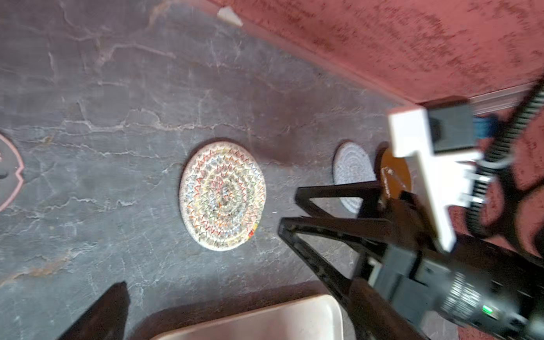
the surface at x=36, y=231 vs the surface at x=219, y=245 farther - The surface at x=219, y=245
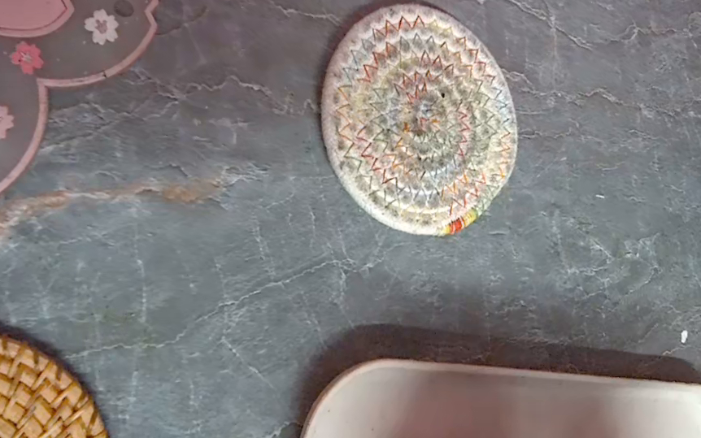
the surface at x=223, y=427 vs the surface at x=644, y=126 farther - The surface at x=644, y=126
